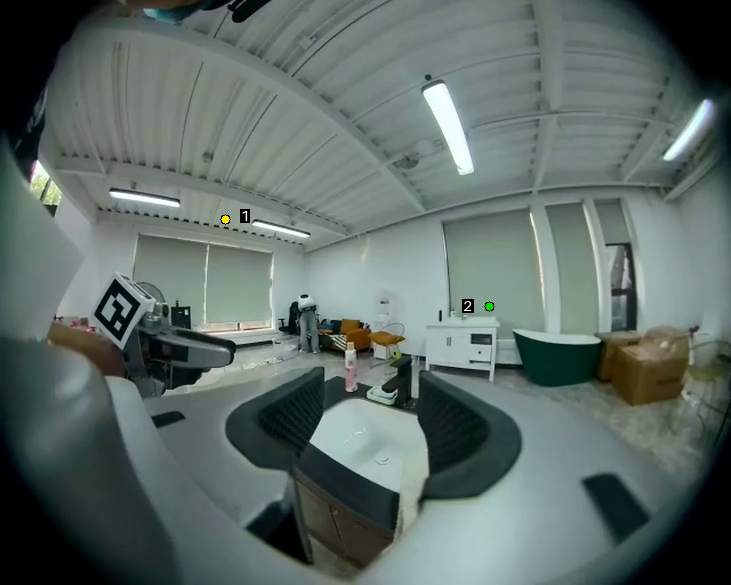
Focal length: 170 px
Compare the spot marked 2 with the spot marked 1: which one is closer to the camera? The spot marked 2
